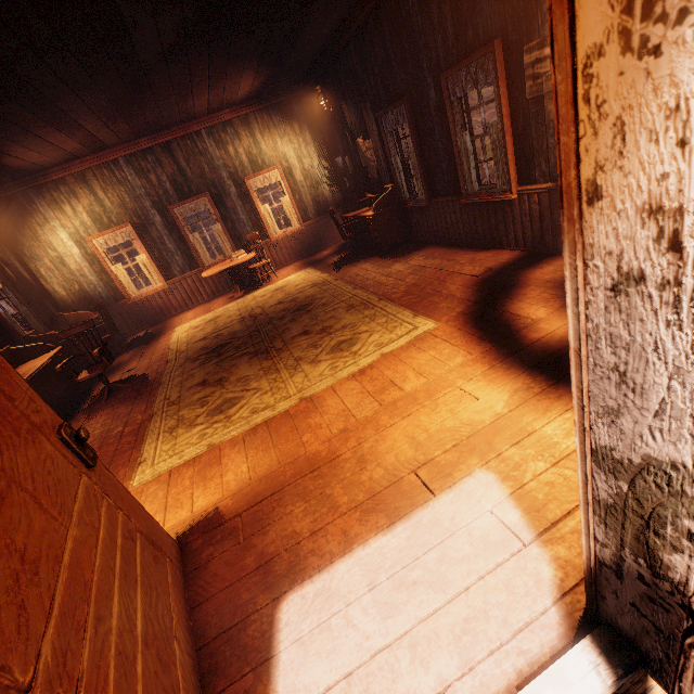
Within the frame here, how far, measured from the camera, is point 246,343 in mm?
5445

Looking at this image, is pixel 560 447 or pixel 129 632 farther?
pixel 560 447

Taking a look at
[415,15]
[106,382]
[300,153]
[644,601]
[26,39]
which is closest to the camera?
[644,601]

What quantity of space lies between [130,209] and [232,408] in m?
7.25

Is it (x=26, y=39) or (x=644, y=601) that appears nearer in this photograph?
(x=644, y=601)

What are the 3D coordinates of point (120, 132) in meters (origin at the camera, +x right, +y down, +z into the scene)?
(-4.62, -4.38, 7.09)

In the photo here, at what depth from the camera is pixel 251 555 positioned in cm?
220

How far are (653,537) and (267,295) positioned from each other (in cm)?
733

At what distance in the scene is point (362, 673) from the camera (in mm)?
1504

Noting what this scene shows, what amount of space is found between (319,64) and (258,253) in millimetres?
4544

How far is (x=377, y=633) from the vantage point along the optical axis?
1.61 metres

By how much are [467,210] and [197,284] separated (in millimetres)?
7138

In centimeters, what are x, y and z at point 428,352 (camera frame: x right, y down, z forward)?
(83, 6, 351)

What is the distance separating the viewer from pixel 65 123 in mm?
5625

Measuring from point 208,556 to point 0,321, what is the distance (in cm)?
689

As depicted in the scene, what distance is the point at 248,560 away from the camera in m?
2.18

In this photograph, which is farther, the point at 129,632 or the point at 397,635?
the point at 397,635

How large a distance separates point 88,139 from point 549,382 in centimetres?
884

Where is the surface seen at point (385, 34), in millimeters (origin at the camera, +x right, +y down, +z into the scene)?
(605, -4913, 5449)

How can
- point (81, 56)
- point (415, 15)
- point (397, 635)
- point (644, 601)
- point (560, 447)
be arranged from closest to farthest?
point (644, 601) < point (397, 635) < point (560, 447) < point (81, 56) < point (415, 15)

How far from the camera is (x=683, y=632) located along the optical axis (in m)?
0.69

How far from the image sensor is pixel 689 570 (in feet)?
2.78

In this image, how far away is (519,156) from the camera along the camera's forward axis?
4332 mm
